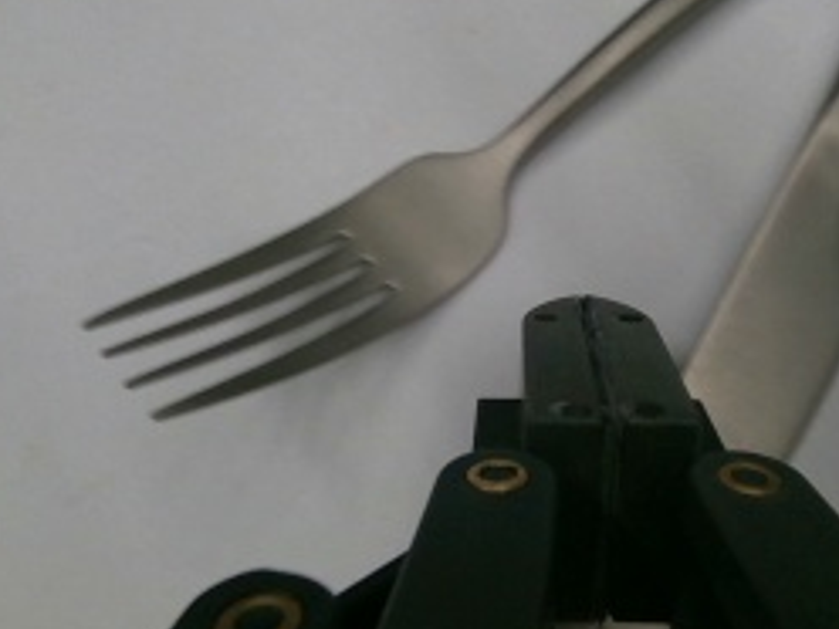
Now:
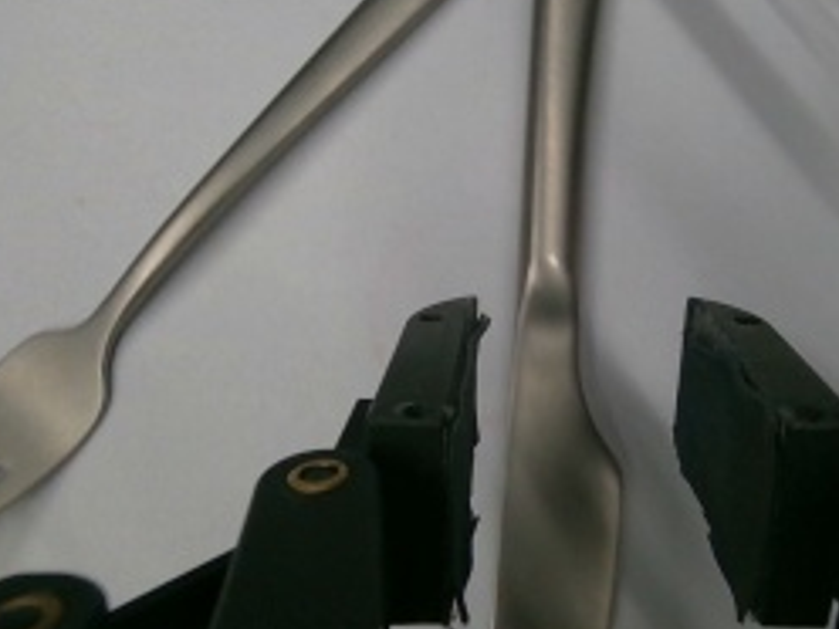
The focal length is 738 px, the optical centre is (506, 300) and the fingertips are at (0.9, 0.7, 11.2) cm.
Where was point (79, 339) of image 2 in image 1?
[474, 165]
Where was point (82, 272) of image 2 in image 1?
[475, 100]
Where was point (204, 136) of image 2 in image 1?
out of view
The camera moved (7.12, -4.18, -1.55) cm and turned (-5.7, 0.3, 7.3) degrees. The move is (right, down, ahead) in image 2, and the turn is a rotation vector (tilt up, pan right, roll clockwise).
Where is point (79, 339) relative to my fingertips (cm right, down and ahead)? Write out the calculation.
Match in image 1: (474, 165)
Lens distortion: small
Corrected for the turn = (474, 165) rotated by (5.7, -0.3, -7.3) degrees = (447, 93)
Shift in x = 447 - 79 = 368 px
Pixels from centre = 447 - 506 = -59 px
Depth = (focal length * move right - pixels from centre * move ahead) / shift = (738 * 7.12 - (-59) * (-1.55)) / 368 = (5254.56 - 91.45) / 368 = 5163.11 / 368 = 14.0 cm
Right of the camera = (x - centre x) * depth / focal length = (79 - 506) * 14.0 / 738 = -8.1 cm
Down from the camera = (y - centre y) * depth / focal length = (339 - 300) * 14.0 / 738 = 0.7 cm
Offset = (right, down, depth) - fingertips = (-8.1, 0.7, 14.0) - (0.9, 0.7, 11.2) = (-9.0, 0.0, 2.8) cm
Between the fingers? no
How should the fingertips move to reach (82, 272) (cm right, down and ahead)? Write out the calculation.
Match in image 1: (475, 100)
Lens distortion: small
Corrected for the turn = (475, 100) rotated by (5.7, -0.3, -7.3) degrees = (439, 25)
Shift in x = 439 - 82 = 357 px
Pixels from centre = 439 - 506 = -67 px
Depth = (focal length * move right - pixels from centre * move ahead) / shift = (738 * 7.12 - (-67) * (-1.55)) / 357 = (5254.56 - 103.85) / 357 = 5150.71 / 357 = 14.4 cm
Right of the camera = (x - centre x) * depth / focal length = (82 - 506) * 14.4 / 738 = -8.3 cm
Down from the camera = (y - centre y) * depth / focal length = (272 - 300) * 14.4 / 738 = -0.5 cm
Offset = (right, down, depth) - fingertips = (-8.3, -0.5, 14.4) - (0.9, 0.7, 11.2) = (-9.2, -1.2, 3.2) cm
Between the fingers? no
